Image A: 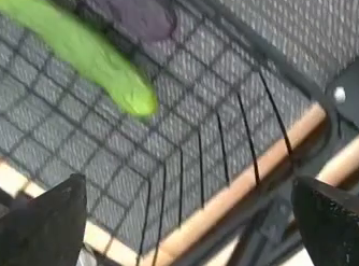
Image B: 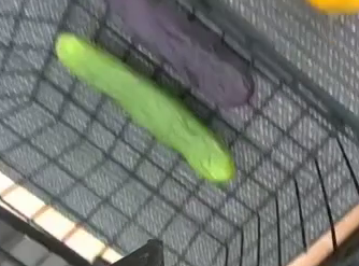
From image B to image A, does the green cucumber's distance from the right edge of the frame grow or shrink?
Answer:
grow
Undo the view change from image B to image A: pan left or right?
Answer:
left
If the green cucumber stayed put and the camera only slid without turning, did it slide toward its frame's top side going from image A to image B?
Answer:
yes
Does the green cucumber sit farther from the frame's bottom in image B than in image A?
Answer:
no
